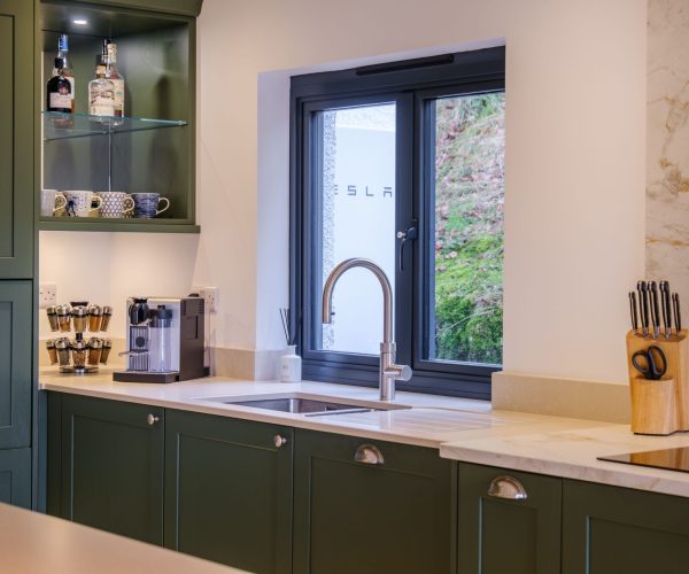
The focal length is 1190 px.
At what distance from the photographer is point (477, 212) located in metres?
3.70

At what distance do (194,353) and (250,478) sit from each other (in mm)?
945

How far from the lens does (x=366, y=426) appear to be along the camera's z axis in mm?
2982

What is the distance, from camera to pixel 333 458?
9.95ft

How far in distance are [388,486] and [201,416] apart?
0.75m

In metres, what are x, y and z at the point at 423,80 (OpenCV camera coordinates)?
(0.25, -0.65, 3.79)

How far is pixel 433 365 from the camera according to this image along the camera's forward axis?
12.4 feet

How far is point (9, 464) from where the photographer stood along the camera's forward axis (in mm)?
3850

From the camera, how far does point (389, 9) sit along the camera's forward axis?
12.1 feet

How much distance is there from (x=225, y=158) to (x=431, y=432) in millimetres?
1675

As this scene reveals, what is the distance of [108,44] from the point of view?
14.1 feet

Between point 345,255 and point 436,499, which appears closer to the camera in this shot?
point 436,499

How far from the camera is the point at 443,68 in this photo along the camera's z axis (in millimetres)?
3713

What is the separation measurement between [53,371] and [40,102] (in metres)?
1.01

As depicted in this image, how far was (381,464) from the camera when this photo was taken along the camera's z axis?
9.53 feet

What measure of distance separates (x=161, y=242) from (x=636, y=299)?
203cm

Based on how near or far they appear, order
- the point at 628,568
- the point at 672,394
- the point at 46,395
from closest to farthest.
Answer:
the point at 628,568 → the point at 672,394 → the point at 46,395

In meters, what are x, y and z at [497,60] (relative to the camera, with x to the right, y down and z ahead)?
(0.46, -0.68, 3.57)

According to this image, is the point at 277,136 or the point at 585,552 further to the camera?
the point at 277,136

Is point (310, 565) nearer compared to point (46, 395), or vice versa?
point (310, 565)

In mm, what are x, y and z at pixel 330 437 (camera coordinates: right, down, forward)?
(-36, 384, 3037)

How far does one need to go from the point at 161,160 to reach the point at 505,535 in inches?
92.6

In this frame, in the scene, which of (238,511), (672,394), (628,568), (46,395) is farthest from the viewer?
(46,395)
